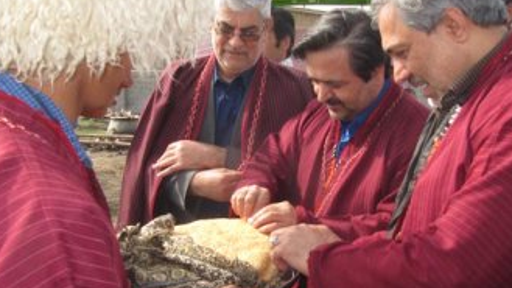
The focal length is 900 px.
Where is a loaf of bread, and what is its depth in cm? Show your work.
Location: (234, 242)
Edge pixels: (176, 226), (277, 271)
Span in the image = √((277 − 176)² + (271 − 226)²) = 111 px
Actual span ≈ 22.5 cm
Distance = focal length × actual span ÷ span in the image = 900 × 22.5 ÷ 111 = 182.4 cm
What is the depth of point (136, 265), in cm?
173.3
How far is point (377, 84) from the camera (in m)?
2.15
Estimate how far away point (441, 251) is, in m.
1.50
